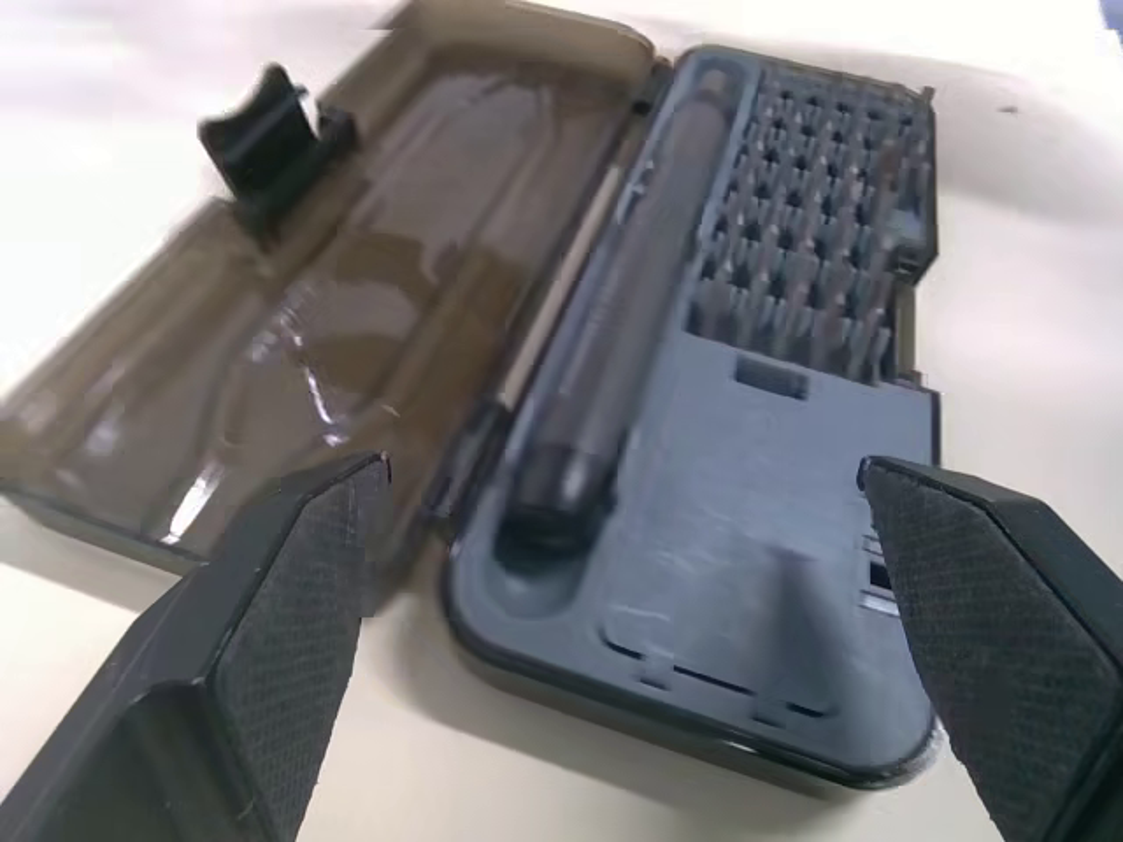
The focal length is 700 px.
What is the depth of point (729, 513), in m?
0.118
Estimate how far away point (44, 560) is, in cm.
11.8
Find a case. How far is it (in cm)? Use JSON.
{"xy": [529, 214], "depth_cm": 17.8}
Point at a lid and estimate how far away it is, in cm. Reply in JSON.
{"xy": [334, 314], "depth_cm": 15.2}
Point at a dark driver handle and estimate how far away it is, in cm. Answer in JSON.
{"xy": [197, 735], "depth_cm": 5.6}
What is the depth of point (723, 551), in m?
0.114
